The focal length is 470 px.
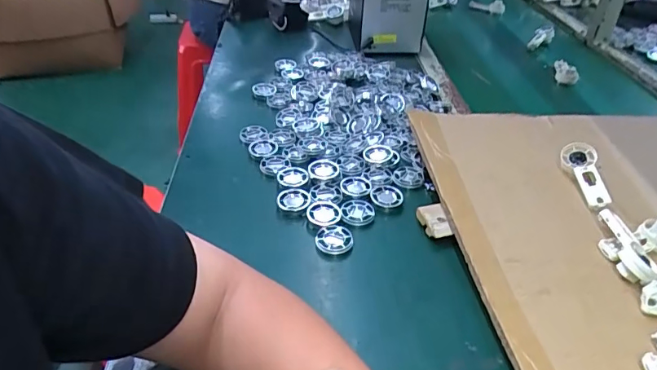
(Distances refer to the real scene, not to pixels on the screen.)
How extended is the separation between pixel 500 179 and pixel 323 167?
222 millimetres

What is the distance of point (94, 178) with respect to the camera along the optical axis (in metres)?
0.29

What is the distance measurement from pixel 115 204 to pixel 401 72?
0.66m

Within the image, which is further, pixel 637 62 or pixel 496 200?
pixel 637 62

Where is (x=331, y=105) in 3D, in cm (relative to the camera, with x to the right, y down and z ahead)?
(0.4, -12.1, 71.9)

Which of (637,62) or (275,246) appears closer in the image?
(275,246)

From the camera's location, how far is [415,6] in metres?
0.92

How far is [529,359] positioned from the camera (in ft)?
1.27

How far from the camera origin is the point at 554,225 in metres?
0.53

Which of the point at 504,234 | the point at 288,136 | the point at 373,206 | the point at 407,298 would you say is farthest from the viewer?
the point at 288,136

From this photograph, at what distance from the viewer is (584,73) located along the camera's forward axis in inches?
46.57

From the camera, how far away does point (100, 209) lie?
0.28 meters

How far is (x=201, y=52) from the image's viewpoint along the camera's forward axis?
1.60 metres

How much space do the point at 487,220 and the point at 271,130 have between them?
320 millimetres

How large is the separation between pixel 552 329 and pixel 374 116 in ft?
1.28

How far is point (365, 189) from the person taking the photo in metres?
0.58

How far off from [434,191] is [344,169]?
0.385 feet

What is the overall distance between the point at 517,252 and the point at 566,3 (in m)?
1.28

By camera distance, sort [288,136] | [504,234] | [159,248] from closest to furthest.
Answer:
[159,248] → [504,234] → [288,136]

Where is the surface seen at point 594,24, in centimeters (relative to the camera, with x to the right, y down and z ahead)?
(65.4, -39.3, 116.0)

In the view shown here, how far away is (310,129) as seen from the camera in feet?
2.23

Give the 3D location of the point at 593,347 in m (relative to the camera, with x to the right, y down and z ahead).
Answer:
(0.228, 0.140, 0.405)
